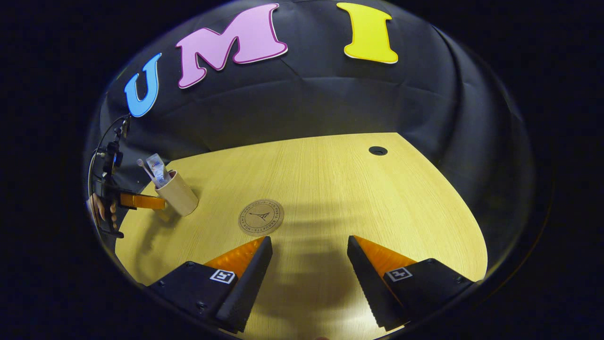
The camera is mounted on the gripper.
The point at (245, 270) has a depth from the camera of 82 mm.
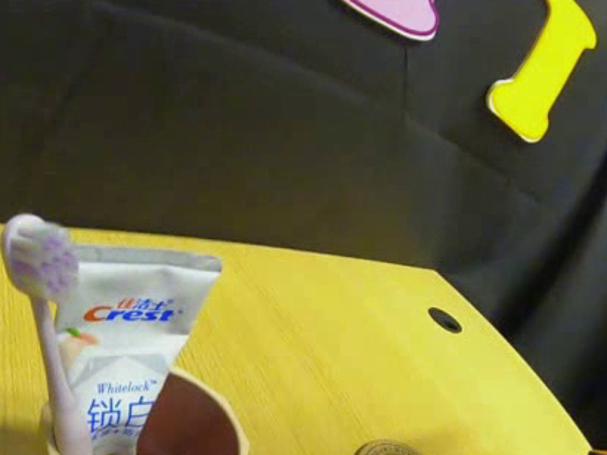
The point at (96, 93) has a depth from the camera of 331 mm.
